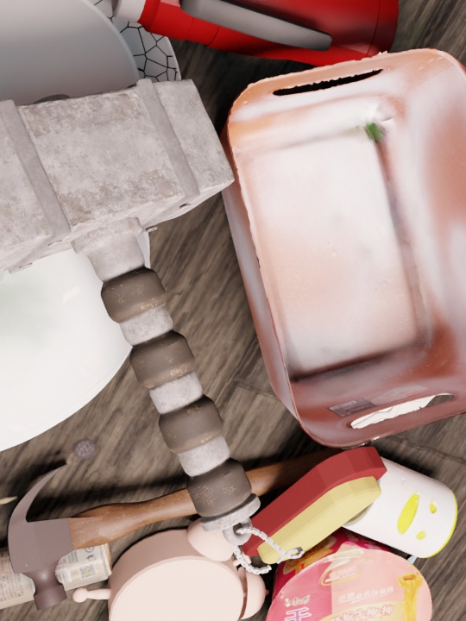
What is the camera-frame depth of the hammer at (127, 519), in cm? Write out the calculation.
Edges: (35, 602), (335, 449)
Real size across the view ≈ 31.9 cm
Apparent size = √((335 − 35)² + (602 − 449)²) = 337 px
Focal length ≈ 790 px
Distance from the camera = focal length × real size / apparent size = 790 × 31.9 / 337 = 74.8 cm
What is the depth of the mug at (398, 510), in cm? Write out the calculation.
Edges: (363, 510), (446, 545)
Real size across the view ≈ 9.4 cm
Apparent size = √((446 − 363)² + (545 − 510)²) = 90 px
Distance from the camera = focal length × real size / apparent size = 790 × 9.4 / 90 = 82.5 cm
